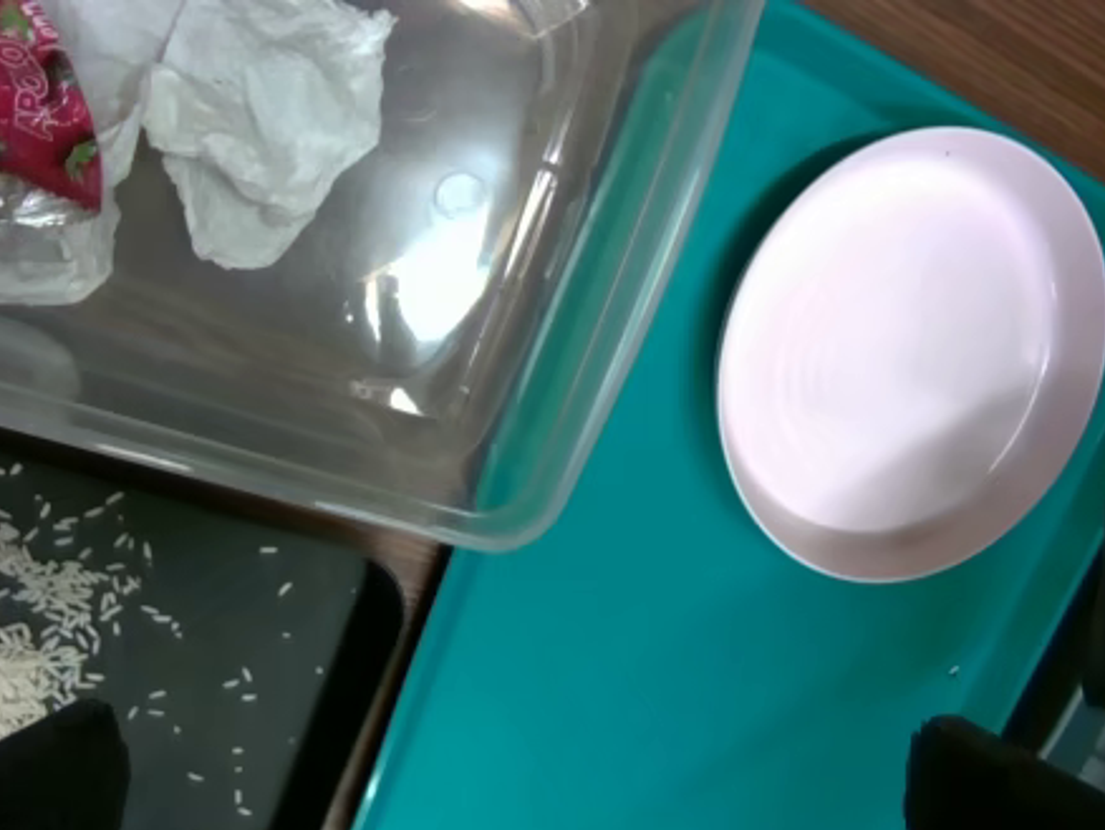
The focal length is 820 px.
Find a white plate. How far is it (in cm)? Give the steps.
Location: (912, 356)
Edges: (914, 132), (914, 576)
Size in pixels = 576 − 132 = 444 px
Real size ≈ 18.6 cm
Depth = focal length × real size ÷ size in pixels = 820 × 18.6 ÷ 444 = 34.4 cm
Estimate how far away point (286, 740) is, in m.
0.329
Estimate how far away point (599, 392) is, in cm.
21.5
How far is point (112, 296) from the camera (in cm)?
26.9
